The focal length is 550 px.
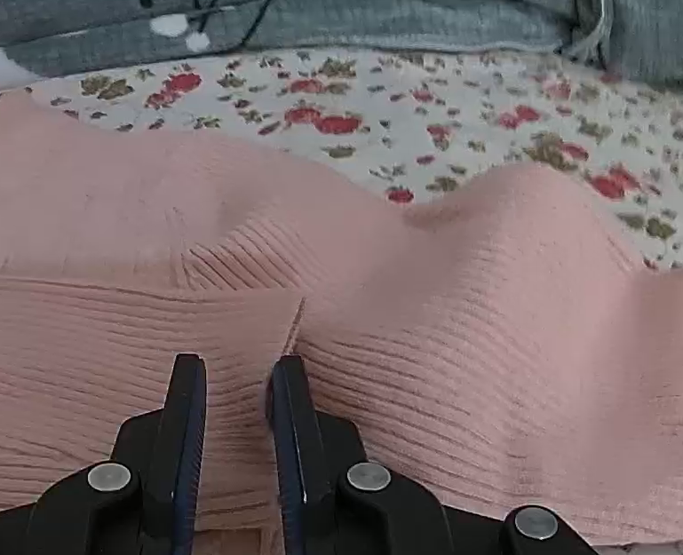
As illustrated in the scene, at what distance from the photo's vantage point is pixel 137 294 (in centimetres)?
16.1

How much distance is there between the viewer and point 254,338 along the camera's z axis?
149mm

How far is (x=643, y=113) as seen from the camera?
324mm

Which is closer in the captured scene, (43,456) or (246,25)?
(43,456)

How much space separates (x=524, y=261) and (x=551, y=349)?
0.082 feet

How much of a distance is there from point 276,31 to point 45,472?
0.950 feet

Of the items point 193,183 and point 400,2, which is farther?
point 400,2

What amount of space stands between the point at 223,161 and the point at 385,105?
106 mm

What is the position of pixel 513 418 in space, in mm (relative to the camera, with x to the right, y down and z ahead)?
(43, 35, 128)

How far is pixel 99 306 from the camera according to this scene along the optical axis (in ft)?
0.51

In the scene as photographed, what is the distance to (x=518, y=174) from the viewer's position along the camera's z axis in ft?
0.53

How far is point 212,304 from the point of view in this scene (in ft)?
0.52

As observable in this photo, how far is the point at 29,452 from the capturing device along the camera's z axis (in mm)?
116

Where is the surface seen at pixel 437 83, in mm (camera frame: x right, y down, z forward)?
(61, -115, 314)

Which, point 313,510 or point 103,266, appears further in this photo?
point 103,266

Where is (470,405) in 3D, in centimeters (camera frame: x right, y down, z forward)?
(3.1, 3.0, 12.6)

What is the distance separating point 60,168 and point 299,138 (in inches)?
4.45

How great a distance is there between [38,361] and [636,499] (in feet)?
0.54

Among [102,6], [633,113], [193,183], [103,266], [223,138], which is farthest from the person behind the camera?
[633,113]

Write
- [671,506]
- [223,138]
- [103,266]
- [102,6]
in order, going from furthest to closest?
1. [102,6]
2. [223,138]
3. [103,266]
4. [671,506]

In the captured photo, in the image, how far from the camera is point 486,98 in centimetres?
30.6

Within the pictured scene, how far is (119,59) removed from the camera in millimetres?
297

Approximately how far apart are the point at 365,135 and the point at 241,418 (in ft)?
0.56
